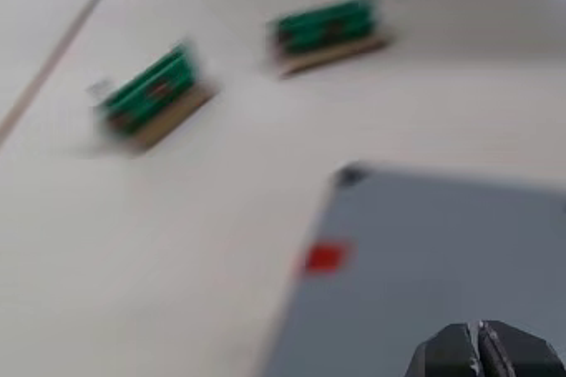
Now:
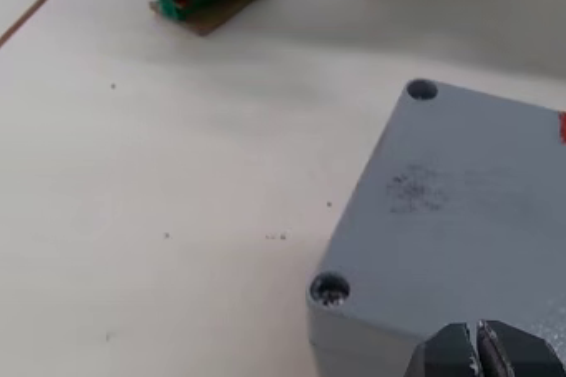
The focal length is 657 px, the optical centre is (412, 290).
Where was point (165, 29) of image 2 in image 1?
[115, 146]
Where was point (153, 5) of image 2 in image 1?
[104, 128]
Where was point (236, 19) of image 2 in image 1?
[178, 130]
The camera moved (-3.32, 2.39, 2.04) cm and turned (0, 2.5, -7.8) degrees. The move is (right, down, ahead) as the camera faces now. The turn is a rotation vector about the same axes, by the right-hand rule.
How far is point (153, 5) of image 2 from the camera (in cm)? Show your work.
In image 1: (104, 128)
Lens distortion: small
Without the rotation = (104, 128) rotated by (0, -2.5, 7.8) degrees = (94, 81)
Parallax in y = 81 - 5 = 76 px
Pixels from centre = 81 - 290 = -209 px
Depth = (focal length * move down - pixels from centre * move ahead) / parallax = (657 * 2.39 - (-209) * 2.04) / 76 = (1570.23 - (-426.36)) / 76 = 1996.59 / 76 = 26.3 cm
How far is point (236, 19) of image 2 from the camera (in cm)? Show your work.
In image 1: (178, 130)
Lens distortion: small
Without the rotation = (178, 130) rotated by (0, -2.5, 7.8) degrees = (170, 95)
Parallax in y = 95 - 19 = 76 px
Pixels from centre = 95 - 290 = -195 px
Depth = (focal length * move down - pixels from centre * move ahead) / parallax = (657 * 2.39 - (-195) * 2.04) / 76 = (1570.23 - (-397.8)) / 76 = 1968.03 / 76 = 25.9 cm
